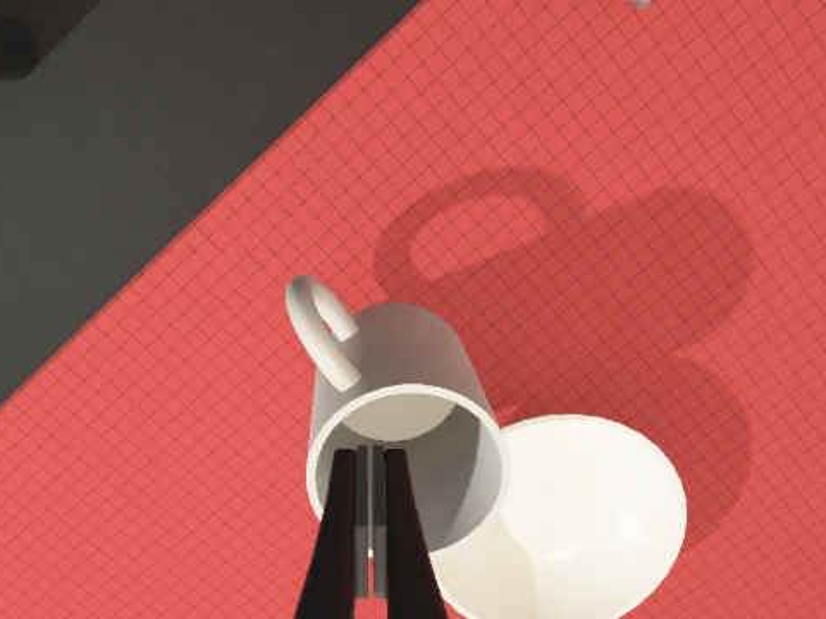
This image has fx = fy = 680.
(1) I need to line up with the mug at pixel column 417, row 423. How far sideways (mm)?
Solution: 23 mm to the right
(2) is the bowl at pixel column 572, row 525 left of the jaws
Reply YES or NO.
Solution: NO
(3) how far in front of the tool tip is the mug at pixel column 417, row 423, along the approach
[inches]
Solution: 6.0 in
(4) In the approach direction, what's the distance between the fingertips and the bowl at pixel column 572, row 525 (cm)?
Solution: 15.2 cm
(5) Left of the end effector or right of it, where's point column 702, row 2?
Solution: right
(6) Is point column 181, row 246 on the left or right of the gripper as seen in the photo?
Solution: left
